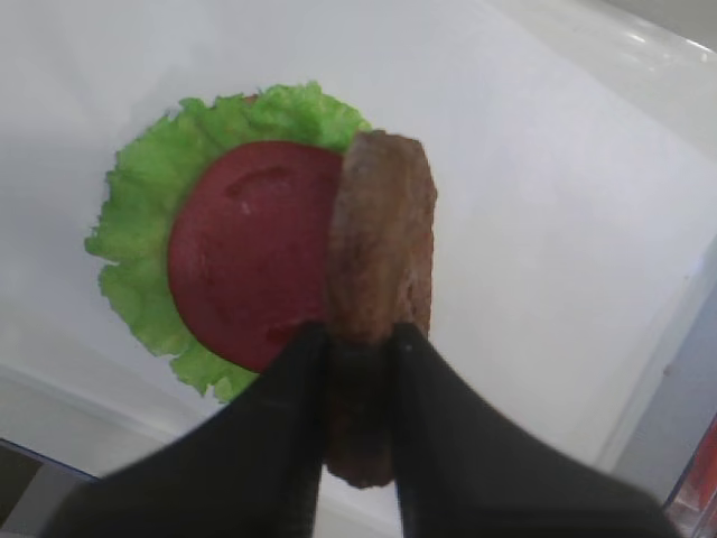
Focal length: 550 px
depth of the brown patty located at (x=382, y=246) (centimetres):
10.6
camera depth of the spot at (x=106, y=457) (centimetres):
22.9
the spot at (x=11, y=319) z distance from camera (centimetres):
22.7
